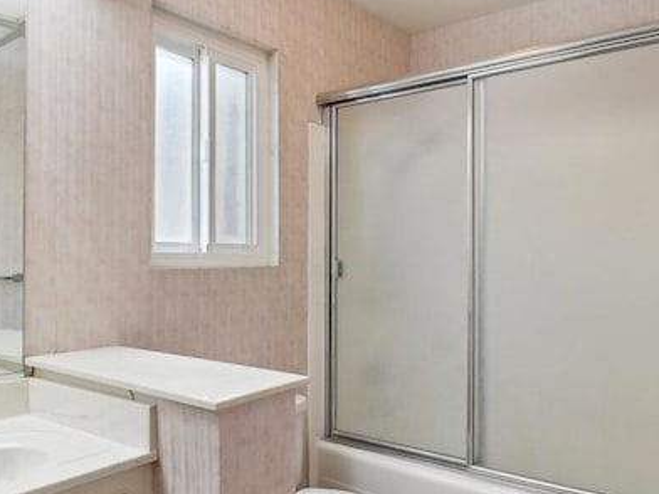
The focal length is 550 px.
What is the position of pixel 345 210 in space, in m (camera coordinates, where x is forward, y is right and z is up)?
(2.55, 0.08, 0.16)

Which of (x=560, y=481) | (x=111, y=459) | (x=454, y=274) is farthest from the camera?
(x=454, y=274)

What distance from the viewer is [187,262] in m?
2.10

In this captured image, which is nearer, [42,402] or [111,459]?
[111,459]

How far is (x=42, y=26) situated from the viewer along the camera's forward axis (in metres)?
1.71

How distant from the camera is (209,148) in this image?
7.25ft

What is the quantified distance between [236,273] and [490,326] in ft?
3.31

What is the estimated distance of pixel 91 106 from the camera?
1801 millimetres

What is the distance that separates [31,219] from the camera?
5.42ft

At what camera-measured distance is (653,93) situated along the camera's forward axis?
1.75 metres

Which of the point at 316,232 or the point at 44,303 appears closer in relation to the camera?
the point at 44,303

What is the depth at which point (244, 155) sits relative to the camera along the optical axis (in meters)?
2.34

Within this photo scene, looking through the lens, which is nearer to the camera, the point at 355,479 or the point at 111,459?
the point at 111,459

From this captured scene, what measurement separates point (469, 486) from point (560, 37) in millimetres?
2109

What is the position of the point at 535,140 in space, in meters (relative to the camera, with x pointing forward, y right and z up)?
(2.01, 0.76, 0.39)

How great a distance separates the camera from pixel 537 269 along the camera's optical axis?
6.48 ft

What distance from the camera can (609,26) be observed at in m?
2.54

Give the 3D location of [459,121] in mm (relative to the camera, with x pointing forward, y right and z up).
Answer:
(2221, 524, 494)

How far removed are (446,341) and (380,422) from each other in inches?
19.4

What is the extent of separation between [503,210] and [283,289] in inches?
38.0

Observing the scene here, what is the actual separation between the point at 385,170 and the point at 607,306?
1.08m

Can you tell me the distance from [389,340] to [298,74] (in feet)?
4.00

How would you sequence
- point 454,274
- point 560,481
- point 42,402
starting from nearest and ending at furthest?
point 42,402 → point 560,481 → point 454,274
